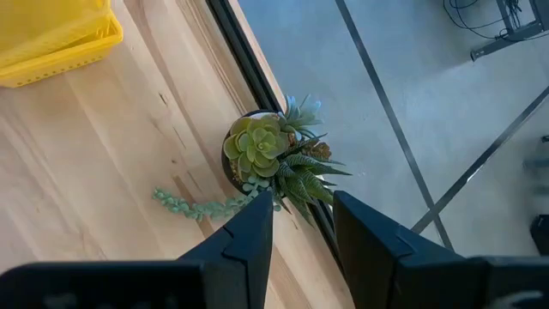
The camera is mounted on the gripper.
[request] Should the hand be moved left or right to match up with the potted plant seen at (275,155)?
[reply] left
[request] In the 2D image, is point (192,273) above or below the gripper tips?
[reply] below
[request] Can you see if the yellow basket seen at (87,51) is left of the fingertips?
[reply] yes
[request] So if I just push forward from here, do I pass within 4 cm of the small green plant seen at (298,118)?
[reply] yes
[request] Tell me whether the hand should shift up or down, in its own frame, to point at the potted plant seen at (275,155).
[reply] down
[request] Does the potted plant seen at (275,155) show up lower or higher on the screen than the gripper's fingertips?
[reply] higher
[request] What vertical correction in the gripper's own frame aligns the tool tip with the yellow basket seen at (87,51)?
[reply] up: 5.6 cm
